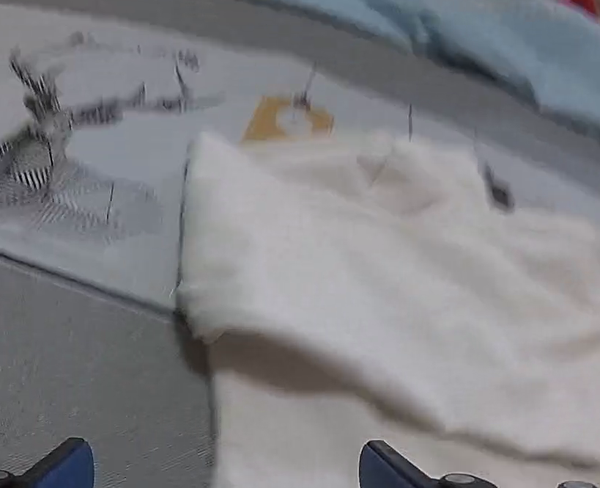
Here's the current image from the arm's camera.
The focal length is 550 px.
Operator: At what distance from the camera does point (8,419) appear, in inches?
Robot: ~7.8 in.
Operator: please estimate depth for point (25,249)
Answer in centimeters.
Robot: ~26.5 cm.
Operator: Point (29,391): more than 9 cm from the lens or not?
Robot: Yes.
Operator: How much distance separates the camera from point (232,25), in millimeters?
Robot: ~545 mm.
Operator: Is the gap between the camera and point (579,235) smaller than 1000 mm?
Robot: Yes.
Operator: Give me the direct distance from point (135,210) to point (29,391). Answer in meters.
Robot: ~0.130 m.
